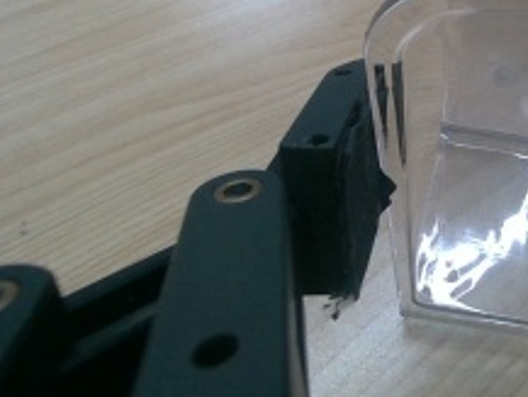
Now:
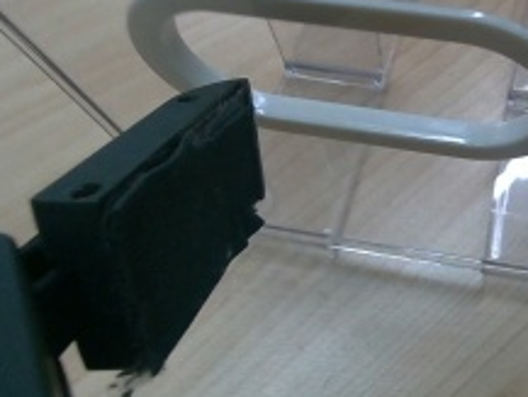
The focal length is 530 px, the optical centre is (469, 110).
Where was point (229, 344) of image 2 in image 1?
out of view
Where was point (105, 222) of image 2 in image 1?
on the gripper
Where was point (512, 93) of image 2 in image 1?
out of view
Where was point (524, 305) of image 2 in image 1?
out of view
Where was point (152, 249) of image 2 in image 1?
on the gripper
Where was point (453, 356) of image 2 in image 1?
out of view
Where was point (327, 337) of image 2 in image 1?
out of view
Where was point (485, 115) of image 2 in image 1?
out of view
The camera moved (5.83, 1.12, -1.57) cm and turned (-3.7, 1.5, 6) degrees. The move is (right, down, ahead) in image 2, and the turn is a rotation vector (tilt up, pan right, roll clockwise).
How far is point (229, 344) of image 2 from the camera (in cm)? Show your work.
Match in image 1: out of view, so can't triangulate
Depth ≈ 17.7 cm
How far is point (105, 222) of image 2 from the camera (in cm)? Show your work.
Match in image 1: it moves with the camera, so can't triangulate
Depth ≈ 5.9 cm
